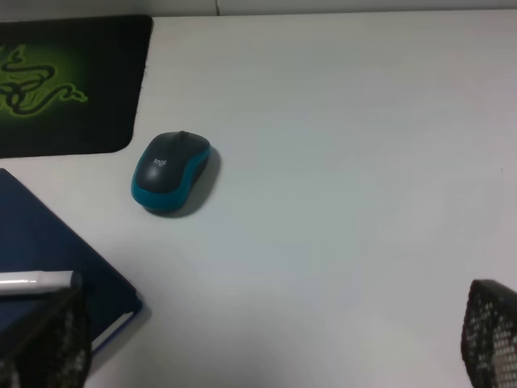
estimated width of the small oval grey-and-teal mouse @ x=171, y=172: 5.5 centimeters
distance between the small oval grey-and-teal mouse @ x=171, y=172 and the white table @ x=363, y=162: 18.2 centimeters
the small oval grey-and-teal mouse @ x=171, y=172 actual length: 8.4 centimeters
the small oval grey-and-teal mouse @ x=171, y=172 depth estimate: 43.0 centimeters
the white table @ x=363, y=162 z distance from camera: 46.6 centimeters
